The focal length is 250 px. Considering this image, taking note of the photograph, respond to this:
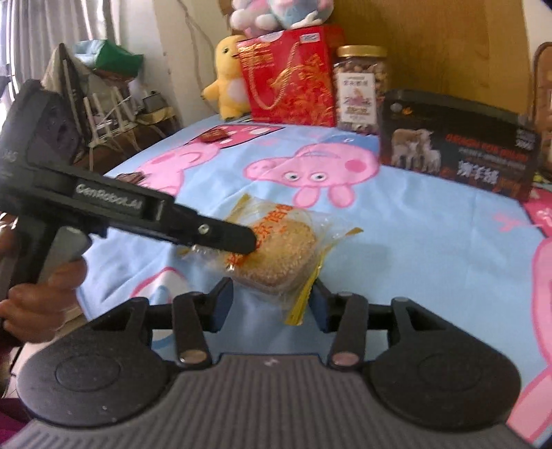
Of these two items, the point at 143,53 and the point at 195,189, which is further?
the point at 143,53

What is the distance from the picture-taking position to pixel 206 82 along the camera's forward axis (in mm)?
759

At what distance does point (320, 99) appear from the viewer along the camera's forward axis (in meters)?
0.429

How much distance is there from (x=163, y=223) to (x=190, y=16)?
85.4 centimetres

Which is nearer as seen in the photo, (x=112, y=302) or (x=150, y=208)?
(x=150, y=208)

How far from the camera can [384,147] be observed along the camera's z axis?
0.273m

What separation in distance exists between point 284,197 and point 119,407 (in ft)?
0.790

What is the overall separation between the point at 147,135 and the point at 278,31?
521 mm

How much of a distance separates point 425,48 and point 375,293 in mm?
477

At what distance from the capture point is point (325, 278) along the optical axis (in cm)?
17.0

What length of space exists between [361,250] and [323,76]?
1.144ft

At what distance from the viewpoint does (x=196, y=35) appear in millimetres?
651

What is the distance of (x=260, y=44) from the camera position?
0.423 metres

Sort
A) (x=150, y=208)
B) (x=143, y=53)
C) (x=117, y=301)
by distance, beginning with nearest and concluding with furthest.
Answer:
(x=150, y=208) < (x=117, y=301) < (x=143, y=53)

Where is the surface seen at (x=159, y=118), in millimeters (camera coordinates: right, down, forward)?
(-330, -309, 680)

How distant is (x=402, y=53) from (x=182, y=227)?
0.521m

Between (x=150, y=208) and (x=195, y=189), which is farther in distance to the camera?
(x=195, y=189)

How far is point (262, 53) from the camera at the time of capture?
43.3 cm

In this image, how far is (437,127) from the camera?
0.708 feet

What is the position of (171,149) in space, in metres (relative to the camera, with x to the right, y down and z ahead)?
(-0.208, -0.153, 0.504)

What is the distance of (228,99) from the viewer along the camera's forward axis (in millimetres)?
577

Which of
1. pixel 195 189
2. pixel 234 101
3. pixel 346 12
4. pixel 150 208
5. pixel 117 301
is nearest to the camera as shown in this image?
pixel 150 208

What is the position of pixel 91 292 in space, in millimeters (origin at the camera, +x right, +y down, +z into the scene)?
(-172, 69, 200)
